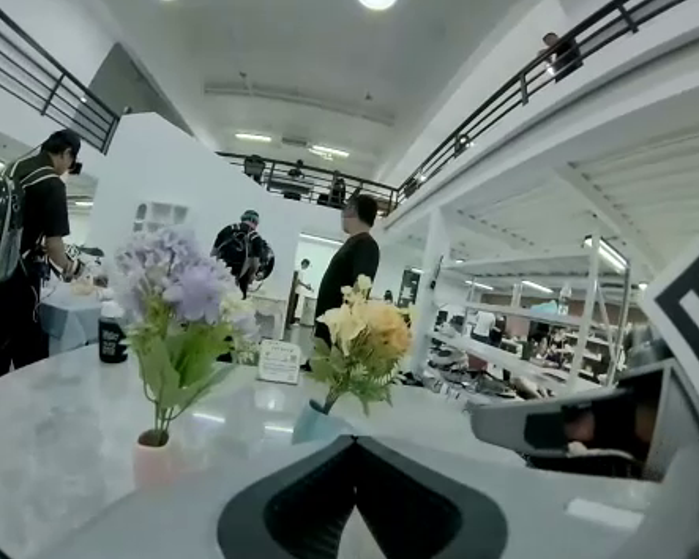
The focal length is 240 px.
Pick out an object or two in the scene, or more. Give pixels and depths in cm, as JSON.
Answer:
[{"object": "purple flowers", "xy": [172, 300], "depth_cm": 16.7}]

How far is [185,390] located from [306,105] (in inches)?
295.86

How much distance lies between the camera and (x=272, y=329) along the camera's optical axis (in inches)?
129.88

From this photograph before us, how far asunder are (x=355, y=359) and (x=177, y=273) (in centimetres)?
20.3

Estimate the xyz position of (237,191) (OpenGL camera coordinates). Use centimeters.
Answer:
(-175.7, 142.5, -357.4)

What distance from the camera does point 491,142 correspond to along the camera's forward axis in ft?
6.563

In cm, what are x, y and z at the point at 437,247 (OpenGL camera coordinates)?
(116.6, 44.9, -308.5)

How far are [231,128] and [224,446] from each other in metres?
8.987

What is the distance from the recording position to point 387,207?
5.880m

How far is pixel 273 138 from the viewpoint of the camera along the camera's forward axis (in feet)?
24.103

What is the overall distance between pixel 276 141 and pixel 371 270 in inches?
308.95

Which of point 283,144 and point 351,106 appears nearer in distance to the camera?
point 351,106

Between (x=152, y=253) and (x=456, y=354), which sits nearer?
(x=152, y=253)

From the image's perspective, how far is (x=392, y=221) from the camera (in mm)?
5105

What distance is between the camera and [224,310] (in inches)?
6.71

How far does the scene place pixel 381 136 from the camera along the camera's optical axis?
21.983ft

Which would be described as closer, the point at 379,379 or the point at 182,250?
the point at 182,250

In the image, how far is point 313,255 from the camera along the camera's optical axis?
233.31 inches
